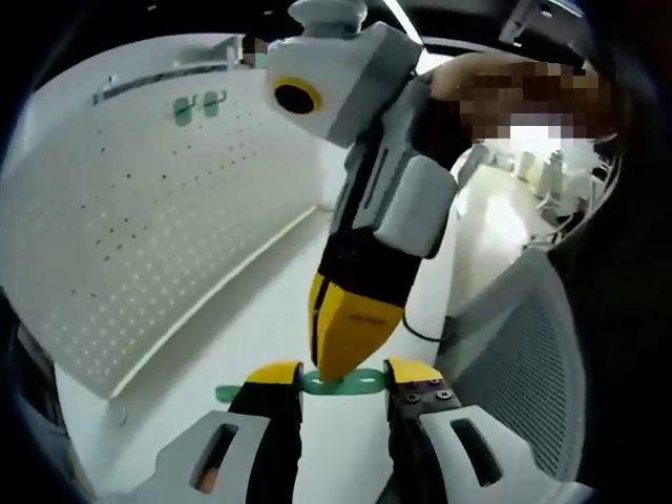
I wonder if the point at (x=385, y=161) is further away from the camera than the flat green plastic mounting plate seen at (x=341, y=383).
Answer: No
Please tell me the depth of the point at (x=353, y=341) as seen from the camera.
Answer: Around 3.1 in
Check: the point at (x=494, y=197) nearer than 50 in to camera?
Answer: No
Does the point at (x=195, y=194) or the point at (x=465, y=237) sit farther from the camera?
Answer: The point at (x=465, y=237)
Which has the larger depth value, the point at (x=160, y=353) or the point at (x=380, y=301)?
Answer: The point at (x=160, y=353)
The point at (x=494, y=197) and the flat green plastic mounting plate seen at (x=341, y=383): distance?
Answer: Around 139.1 in
